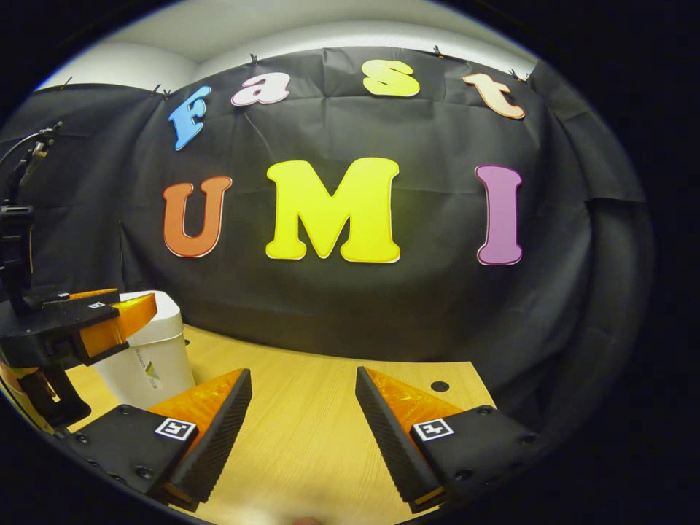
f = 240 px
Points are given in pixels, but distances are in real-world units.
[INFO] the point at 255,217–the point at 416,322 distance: 58.2 cm.
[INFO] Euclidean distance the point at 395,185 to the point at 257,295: 53.7 cm.
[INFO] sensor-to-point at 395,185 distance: 58.8 cm.
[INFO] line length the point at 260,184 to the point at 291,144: 17.4 cm.
